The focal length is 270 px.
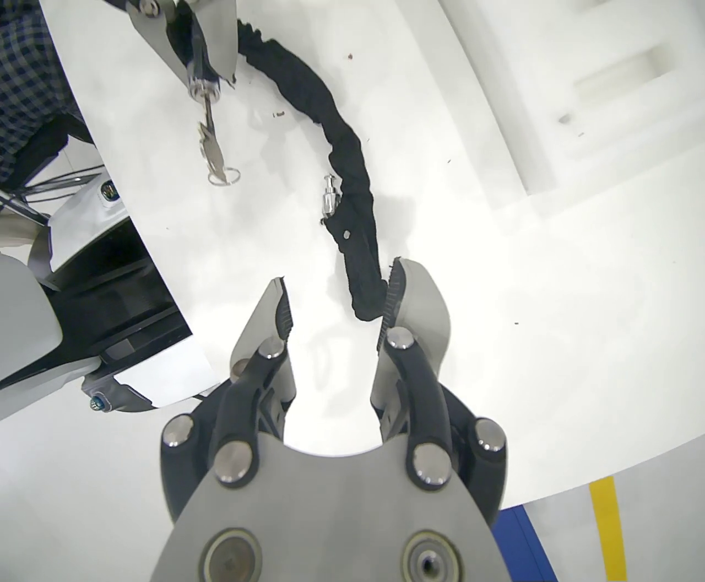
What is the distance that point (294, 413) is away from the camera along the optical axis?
321 mm

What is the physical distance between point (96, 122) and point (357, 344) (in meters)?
0.395

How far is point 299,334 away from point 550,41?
0.355m

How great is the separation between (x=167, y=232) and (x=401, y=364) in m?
0.320

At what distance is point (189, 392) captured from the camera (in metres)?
0.668

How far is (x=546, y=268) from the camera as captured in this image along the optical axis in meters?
0.250

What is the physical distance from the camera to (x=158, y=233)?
0.980 ft

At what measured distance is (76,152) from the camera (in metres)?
0.869

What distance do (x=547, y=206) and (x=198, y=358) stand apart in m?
0.718

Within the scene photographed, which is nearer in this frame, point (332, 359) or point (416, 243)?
point (416, 243)

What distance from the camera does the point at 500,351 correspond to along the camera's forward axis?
0.893 ft

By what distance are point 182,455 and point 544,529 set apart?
1604 mm

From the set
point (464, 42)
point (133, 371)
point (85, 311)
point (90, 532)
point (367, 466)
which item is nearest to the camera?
point (367, 466)

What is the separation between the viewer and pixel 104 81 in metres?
0.270

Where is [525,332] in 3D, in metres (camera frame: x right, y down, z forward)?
(0.191, 0.052, 0.265)

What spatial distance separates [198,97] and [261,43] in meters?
0.131

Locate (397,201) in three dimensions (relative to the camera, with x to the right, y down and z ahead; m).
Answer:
(0.054, -0.080, 0.258)

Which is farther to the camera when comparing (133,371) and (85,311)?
(133,371)

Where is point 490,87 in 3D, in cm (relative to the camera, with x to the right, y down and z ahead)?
(12.2, -16.1, 20.3)

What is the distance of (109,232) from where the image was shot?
58.5 centimetres

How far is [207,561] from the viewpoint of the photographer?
4.4cm

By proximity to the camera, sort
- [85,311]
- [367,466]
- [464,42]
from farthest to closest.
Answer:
[85,311] > [464,42] > [367,466]

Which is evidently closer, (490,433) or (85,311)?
(490,433)
